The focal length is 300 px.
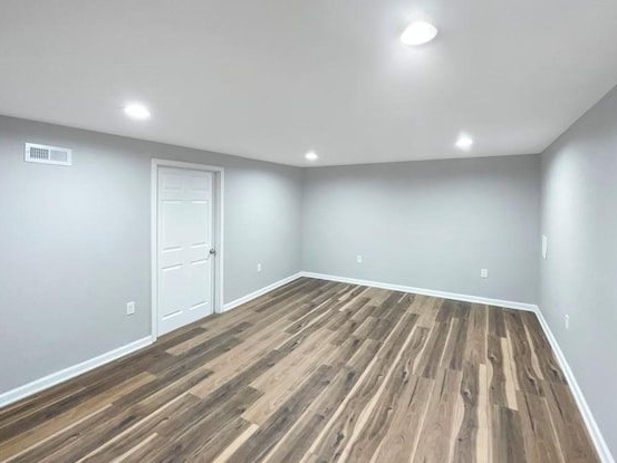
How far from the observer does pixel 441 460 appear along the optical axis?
188 centimetres

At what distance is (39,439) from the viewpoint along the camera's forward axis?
2.08 meters

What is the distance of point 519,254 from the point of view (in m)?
4.46

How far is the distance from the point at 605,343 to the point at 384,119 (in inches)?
86.7

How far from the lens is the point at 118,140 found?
10.3ft

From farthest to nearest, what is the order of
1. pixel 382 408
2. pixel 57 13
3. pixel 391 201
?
pixel 391 201 → pixel 382 408 → pixel 57 13

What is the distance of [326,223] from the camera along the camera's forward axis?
6.12 meters

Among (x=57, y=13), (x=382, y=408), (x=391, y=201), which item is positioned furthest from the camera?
(x=391, y=201)

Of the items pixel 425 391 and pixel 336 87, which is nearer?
pixel 336 87

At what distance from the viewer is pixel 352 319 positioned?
4.15 meters

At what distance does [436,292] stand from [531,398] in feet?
8.86

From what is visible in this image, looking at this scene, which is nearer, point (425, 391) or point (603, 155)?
point (603, 155)

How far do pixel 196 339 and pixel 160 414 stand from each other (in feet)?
4.20

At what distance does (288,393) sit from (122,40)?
2.61m

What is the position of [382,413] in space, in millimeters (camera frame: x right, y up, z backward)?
(569, -1404, -2317)

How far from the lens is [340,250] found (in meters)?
6.00

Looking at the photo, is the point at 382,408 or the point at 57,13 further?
the point at 382,408

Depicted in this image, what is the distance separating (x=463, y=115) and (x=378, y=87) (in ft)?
3.35

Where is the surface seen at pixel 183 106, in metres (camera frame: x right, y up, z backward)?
(-0.92, 0.92, -2.23)

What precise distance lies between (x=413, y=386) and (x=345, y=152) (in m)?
3.00

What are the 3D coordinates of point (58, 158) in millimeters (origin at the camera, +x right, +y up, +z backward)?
(-2207, 640, -2681)

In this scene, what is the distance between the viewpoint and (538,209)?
4.30m

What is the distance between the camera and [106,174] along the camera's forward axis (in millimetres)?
3033
